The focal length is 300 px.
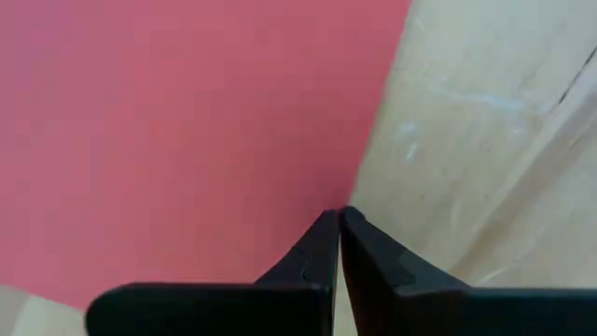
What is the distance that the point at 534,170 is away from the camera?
10.6 cm

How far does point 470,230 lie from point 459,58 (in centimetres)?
6.2

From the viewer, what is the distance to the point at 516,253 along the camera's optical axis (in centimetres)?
11.2

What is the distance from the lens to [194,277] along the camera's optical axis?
0.123 metres

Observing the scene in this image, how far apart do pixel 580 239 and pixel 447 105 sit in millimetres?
70

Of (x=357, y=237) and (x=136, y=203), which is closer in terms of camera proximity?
(x=357, y=237)

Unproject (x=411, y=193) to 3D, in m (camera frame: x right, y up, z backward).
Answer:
(0.040, -0.008, -0.110)

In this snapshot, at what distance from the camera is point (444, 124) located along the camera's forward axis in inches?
4.15

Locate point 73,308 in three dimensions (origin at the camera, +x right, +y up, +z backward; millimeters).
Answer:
(-99, -60, -129)

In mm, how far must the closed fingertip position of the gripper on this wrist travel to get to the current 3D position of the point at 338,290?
32

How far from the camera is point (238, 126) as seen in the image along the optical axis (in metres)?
0.108

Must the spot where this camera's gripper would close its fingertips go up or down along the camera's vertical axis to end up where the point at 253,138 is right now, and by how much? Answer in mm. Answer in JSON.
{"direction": "up", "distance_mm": 31}

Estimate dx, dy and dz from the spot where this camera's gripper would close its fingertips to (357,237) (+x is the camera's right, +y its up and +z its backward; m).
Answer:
(0.005, 0.002, 0.030)

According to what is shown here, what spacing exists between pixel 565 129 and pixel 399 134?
0.057 m

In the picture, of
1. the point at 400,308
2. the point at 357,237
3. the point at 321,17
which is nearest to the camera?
the point at 400,308

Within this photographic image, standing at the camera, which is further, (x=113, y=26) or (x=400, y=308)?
(x=113, y=26)

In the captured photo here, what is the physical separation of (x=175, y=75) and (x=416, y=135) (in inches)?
3.47

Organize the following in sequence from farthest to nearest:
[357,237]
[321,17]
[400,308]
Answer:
[321,17] > [357,237] > [400,308]

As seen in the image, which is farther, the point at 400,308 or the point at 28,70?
the point at 28,70

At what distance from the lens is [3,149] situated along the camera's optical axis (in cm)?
11.6

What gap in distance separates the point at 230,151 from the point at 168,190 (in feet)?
0.096

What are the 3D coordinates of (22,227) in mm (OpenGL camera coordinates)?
(-114, -23, -122)

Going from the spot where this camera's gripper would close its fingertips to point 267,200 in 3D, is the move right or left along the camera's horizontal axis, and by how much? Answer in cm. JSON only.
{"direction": "left", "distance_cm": 2.3}

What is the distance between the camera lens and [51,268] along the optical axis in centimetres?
12.5

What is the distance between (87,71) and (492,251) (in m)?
0.164

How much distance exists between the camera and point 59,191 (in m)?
0.118

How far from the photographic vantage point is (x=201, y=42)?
0.104 m
